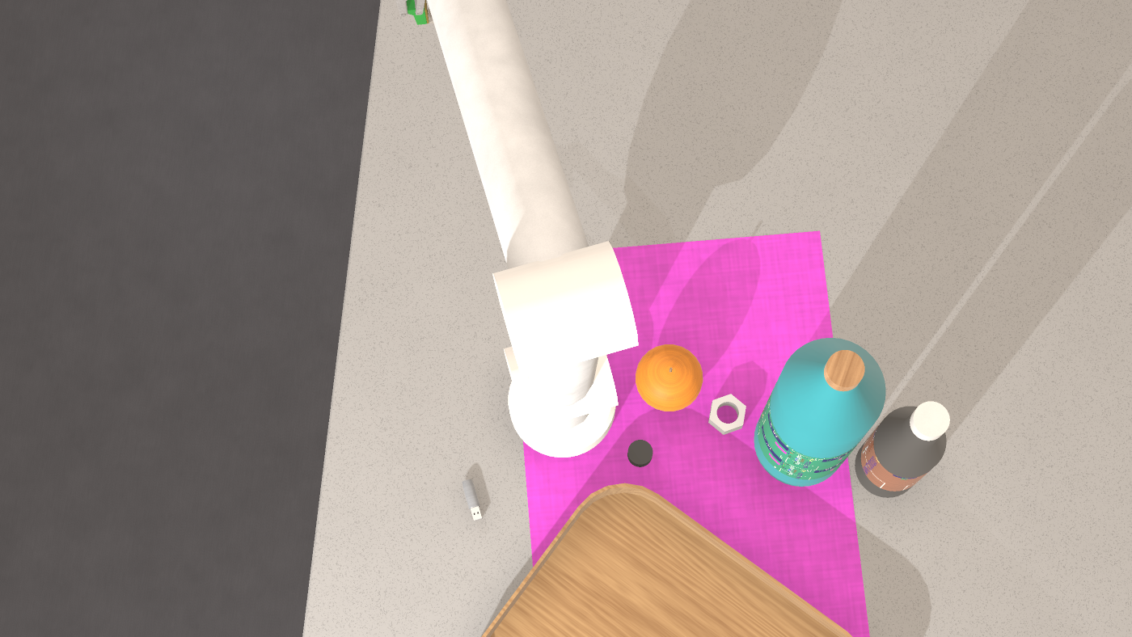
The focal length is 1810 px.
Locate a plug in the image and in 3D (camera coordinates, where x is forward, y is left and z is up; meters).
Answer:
(472, 499), at (1.699, 0.088, -0.170)

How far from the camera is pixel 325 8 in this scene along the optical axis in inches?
111.45

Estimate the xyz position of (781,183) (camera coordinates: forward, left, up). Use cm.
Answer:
(178.3, -21.2, 13.3)

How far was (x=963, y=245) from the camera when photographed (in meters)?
1.765

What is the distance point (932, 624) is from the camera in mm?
1675

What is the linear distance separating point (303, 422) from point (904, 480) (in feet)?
4.149

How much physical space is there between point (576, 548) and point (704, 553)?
120 millimetres

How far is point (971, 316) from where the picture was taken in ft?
5.732

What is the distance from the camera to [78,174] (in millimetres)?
2768

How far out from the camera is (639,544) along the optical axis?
1693 mm

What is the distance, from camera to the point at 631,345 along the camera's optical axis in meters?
1.256

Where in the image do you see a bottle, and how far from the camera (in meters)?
(902,449), 1.546 meters

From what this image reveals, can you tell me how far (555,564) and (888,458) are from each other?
13.02 inches

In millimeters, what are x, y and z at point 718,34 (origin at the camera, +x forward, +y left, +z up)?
(1822, -153, 286)

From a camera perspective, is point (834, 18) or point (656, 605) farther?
point (834, 18)

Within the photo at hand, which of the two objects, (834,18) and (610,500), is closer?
(610,500)

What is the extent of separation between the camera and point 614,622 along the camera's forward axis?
1.675m

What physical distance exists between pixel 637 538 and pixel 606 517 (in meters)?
0.035
